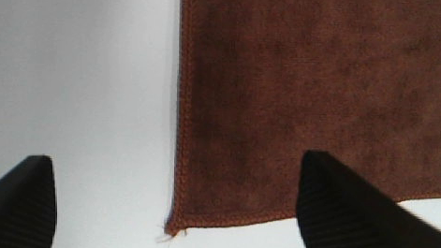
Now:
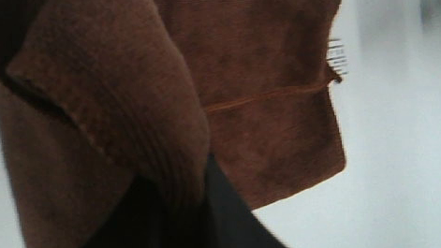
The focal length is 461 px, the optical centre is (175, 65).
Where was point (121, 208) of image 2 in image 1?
on the gripper
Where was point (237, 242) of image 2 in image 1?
on the gripper
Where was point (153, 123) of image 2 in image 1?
moved
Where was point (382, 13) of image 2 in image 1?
out of view
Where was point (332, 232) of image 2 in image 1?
out of view
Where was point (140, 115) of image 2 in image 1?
moved
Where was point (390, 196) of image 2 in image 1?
out of view
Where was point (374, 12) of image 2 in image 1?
out of view
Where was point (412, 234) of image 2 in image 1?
out of view
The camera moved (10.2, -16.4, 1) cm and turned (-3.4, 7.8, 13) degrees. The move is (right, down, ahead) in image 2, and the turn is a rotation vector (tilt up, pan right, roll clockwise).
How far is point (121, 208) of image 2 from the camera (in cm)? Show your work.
Match in image 1: it moves with the camera, so can't triangulate
Estimated depth ~ 8.9 cm
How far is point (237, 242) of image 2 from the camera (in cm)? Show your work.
Match in image 1: it moves with the camera, so can't triangulate
Estimated depth ~ 7.7 cm
